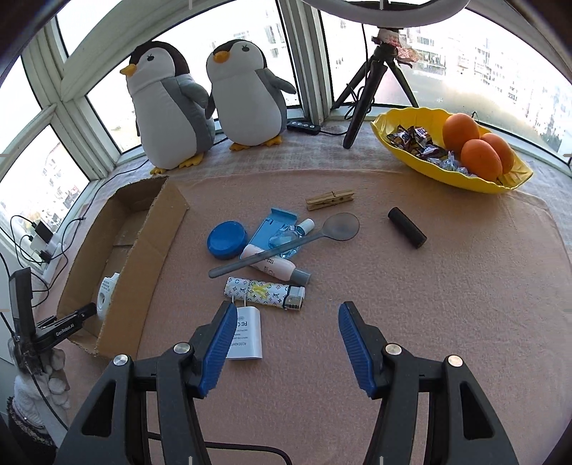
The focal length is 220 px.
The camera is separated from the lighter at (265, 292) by 20.8cm.
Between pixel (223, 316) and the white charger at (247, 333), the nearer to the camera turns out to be pixel (223, 316).
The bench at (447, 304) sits 17.0cm from the camera.
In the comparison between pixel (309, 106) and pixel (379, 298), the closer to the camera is pixel (379, 298).
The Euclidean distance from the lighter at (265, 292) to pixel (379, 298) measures 11.0cm.
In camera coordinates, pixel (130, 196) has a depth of 32.1cm.
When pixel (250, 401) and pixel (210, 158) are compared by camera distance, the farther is pixel (210, 158).
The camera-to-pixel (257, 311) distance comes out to 19.4cm.
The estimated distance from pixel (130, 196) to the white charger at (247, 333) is 33.5cm.
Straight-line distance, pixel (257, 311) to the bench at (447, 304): 18.5cm.
